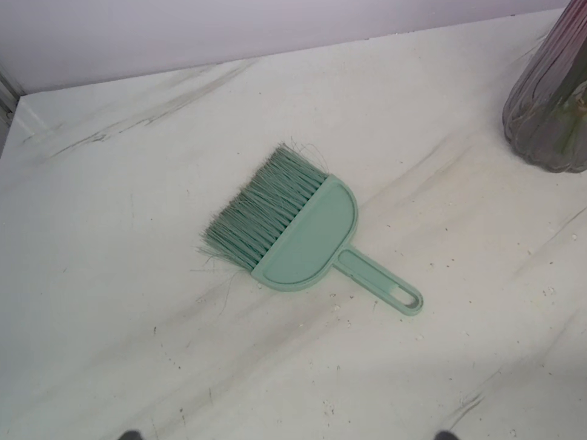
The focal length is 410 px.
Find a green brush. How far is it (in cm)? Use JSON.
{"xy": [283, 231], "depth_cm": 37.4}
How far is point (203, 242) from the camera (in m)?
0.388
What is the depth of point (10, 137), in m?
0.487
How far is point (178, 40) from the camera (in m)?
0.503
